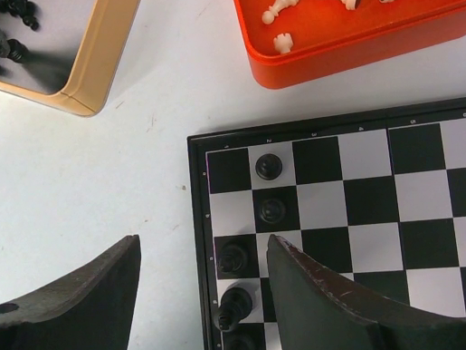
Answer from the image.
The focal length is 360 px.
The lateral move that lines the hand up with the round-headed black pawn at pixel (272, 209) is 54 mm to the right.
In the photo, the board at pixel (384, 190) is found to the right of the gripper.
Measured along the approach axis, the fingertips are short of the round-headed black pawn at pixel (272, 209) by 89 mm.
